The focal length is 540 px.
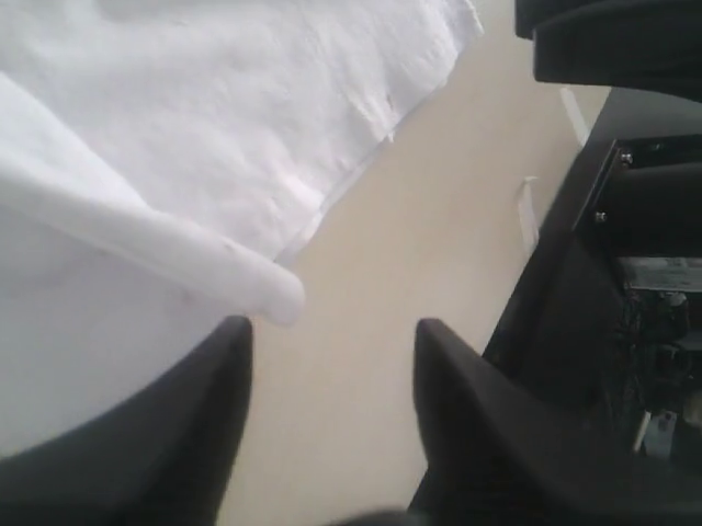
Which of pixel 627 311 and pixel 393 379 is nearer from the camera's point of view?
pixel 393 379

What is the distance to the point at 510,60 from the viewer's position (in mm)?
374

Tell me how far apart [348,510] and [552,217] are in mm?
253

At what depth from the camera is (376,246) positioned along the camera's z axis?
0.276m

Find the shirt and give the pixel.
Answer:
[165,246]

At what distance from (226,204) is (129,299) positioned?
5.1 centimetres

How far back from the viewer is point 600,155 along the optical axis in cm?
42.9

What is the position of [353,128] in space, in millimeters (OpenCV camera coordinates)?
(2, -53, 262)

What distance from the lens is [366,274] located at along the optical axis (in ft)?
0.887

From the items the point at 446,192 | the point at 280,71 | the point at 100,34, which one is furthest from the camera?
the point at 446,192

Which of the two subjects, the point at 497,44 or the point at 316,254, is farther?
the point at 497,44

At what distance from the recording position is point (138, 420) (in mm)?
82

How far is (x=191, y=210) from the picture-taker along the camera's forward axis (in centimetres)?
20.2

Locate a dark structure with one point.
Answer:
[648,275]

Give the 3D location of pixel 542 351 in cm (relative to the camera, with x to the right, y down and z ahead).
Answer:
(14.5, 8.4, 40.6)

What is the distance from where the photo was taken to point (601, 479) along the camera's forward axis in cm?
6.7

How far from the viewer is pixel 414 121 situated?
0.981 feet

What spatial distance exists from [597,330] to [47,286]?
39.4cm
